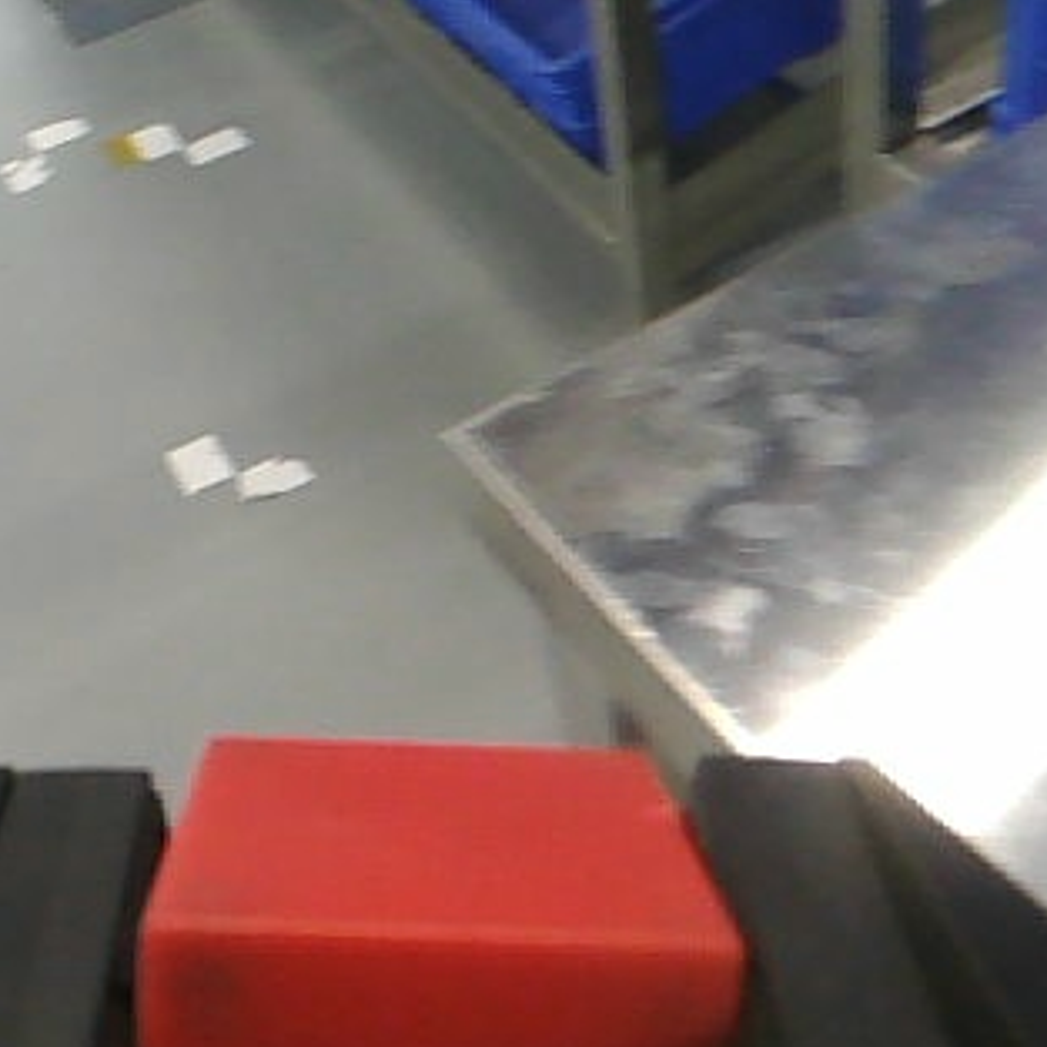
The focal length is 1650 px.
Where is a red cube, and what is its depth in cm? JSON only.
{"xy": [443, 978], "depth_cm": 9.2}
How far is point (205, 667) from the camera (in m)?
1.405
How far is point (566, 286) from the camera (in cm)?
170.6
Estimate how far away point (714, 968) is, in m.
0.092
